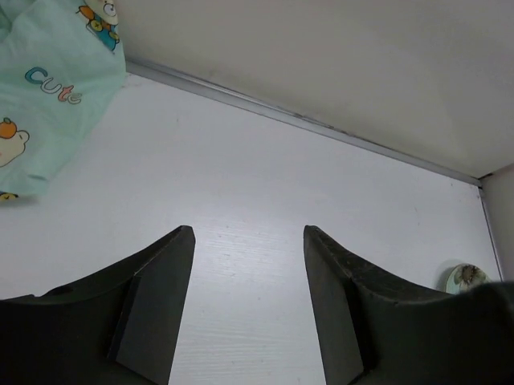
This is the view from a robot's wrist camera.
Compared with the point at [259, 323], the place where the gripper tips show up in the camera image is higher.
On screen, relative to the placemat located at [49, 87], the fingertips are lower.
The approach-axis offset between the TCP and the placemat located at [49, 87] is 301 mm.
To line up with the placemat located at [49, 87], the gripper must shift left.
